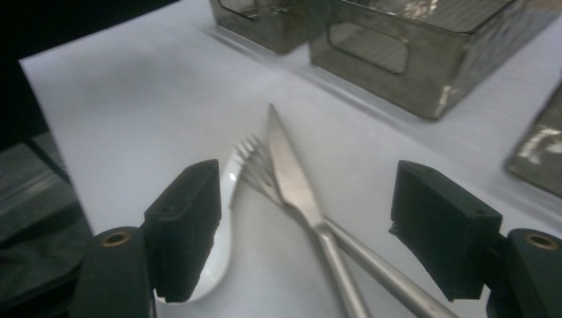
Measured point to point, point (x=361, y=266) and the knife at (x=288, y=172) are 8 cm apart.
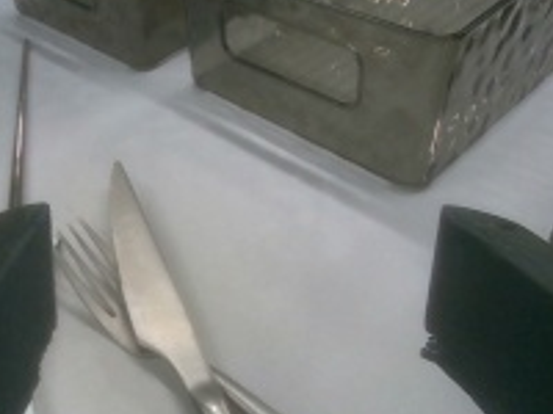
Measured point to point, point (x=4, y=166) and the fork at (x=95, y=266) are 9 cm apart.
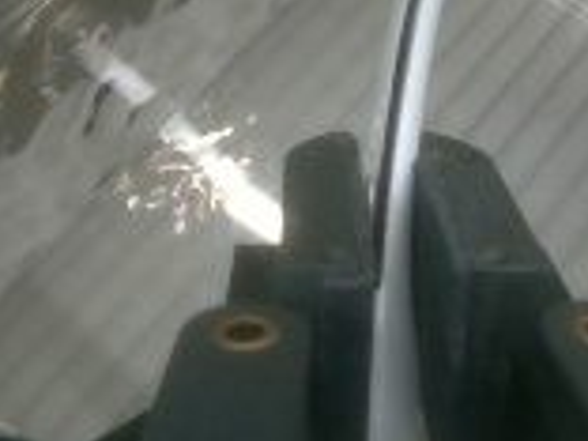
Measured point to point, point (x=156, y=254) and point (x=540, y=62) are 12 cm apart.
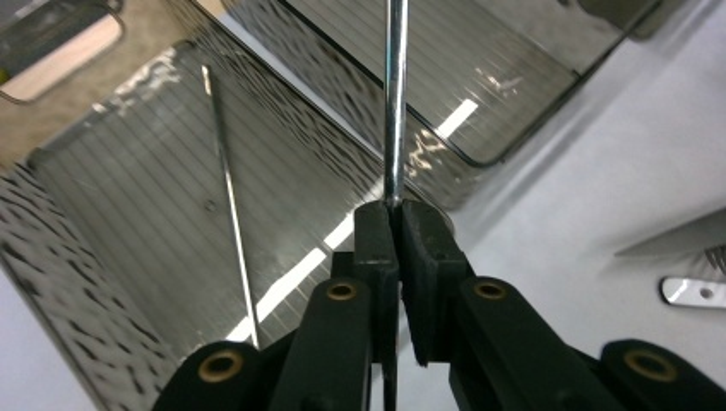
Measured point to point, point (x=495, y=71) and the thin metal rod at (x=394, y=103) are 22 cm apart.
